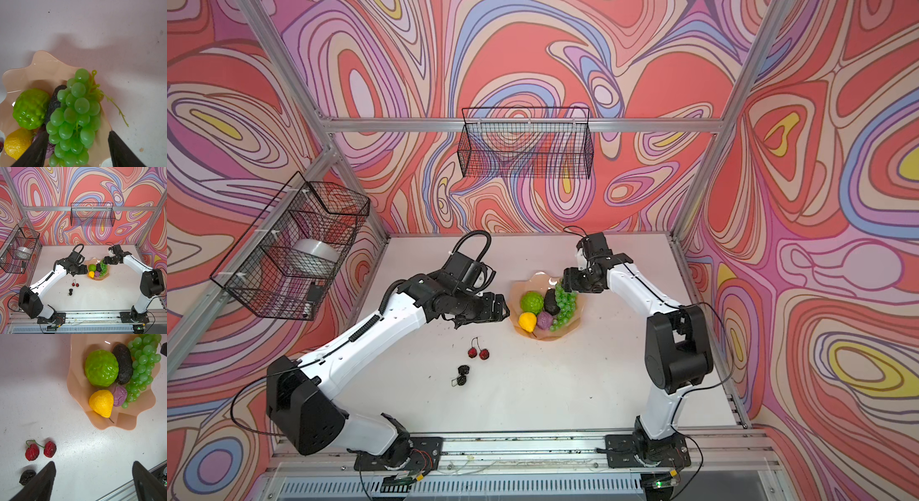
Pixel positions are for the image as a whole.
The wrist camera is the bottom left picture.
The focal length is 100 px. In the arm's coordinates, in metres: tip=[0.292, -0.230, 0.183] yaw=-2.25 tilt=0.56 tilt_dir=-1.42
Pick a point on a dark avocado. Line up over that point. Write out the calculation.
Dark avocado: at (123, 363)
Going straight down, the gripper lands at: (65, 428)
Gap right in the image ≈ 0.126 m
Gap up in the image ≈ 0.148 m
Image right, in the arm's axes = (cos(yaw), sin(yaw)) = (cos(-2.25), sin(-2.25)) = (-0.628, -0.778)
Image up, in the arm's axes = (-sin(yaw), cos(yaw)) = (0.778, -0.628)
Move = gap right * image right + gap up * image up = 0.126 * (-0.628, -0.778) + 0.148 * (0.778, -0.628) = (0.036, -0.191) m
Goal = tip + move = (0.292, -0.230) + (0.036, -0.191) = (0.328, -0.421) m
Length of the move = sqrt(0.036^2 + (-0.191)^2) = 0.194 m
Lined up before the move (within 0.02 m)? 0.194 >= 0.02, so no
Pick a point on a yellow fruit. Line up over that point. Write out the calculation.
Yellow fruit: at (102, 403)
Going straight down, the gripper lands at: (65, 428)
Gap right in the image ≈ 0.065 m
Gap up in the image ≈ 0.060 m
Image right, in the arm's axes = (cos(yaw), sin(yaw)) = (cos(-2.25), sin(-2.25)) = (-0.628, -0.778)
Image up, in the arm's axes = (-sin(yaw), cos(yaw)) = (0.778, -0.628)
Move = gap right * image right + gap up * image up = 0.065 * (-0.628, -0.778) + 0.060 * (0.778, -0.628) = (0.006, -0.088) m
Goal = tip + move = (0.292, -0.230) + (0.006, -0.088) = (0.298, -0.318) m
Length of the move = sqrt(0.006^2 + (-0.088)^2) = 0.088 m
Lined up before the move (within 0.02 m)? 0.088 >= 0.02, so no
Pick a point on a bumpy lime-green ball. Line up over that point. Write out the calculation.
Bumpy lime-green ball: at (101, 368)
Going straight down, the gripper lands at: (65, 428)
Gap right in the image ≈ 0.061 m
Gap up in the image ≈ 0.126 m
Image right, in the arm's axes = (cos(yaw), sin(yaw)) = (cos(-2.25), sin(-2.25)) = (-0.628, -0.778)
Image up, in the arm's axes = (-sin(yaw), cos(yaw)) = (0.778, -0.628)
Move = gap right * image right + gap up * image up = 0.061 * (-0.628, -0.778) + 0.126 * (0.778, -0.628) = (0.060, -0.127) m
Goal = tip + move = (0.292, -0.230) + (0.060, -0.127) = (0.352, -0.357) m
Length of the move = sqrt(0.060^2 + (-0.127)^2) = 0.140 m
Lined up before the move (within 0.02 m)? 0.140 >= 0.02, so no
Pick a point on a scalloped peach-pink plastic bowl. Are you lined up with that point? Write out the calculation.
Scalloped peach-pink plastic bowl: at (127, 423)
Going straight down, the gripper lands at: (65, 428)
Gap right in the image ≈ 0.149 m
Gap up in the image ≈ 0.013 m
Image right, in the arm's axes = (cos(yaw), sin(yaw)) = (cos(-2.25), sin(-2.25)) = (-0.628, -0.778)
Image up, in the arm's axes = (-sin(yaw), cos(yaw)) = (0.778, -0.628)
Move = gap right * image right + gap up * image up = 0.149 * (-0.628, -0.778) + 0.013 * (0.778, -0.628) = (-0.083, -0.124) m
Goal = tip + move = (0.292, -0.230) + (-0.083, -0.124) = (0.209, -0.354) m
Length of the move = sqrt((-0.083)^2 + (-0.124)^2) = 0.149 m
Lined up (within 0.02 m)? 0.149 >= 0.02, so no
